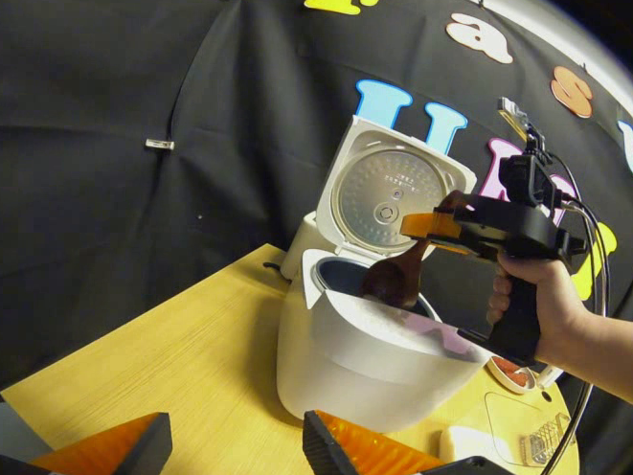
Can you tell me which is farther away, the bench at (193, 386) or the spot at (220, 307)?
The spot at (220, 307).
What distance separates the spot at (402, 249) from the camera?
~21.8 in.
Which is at less depth: the spot at (317, 219) or the spot at (119, 333)?
The spot at (119, 333).
From where this photo was taken, how far away is the spot at (99, 228)?
~27.1 in.
Is the gap between the camera and the spot at (279, 235) smaller than 18 in?
No.
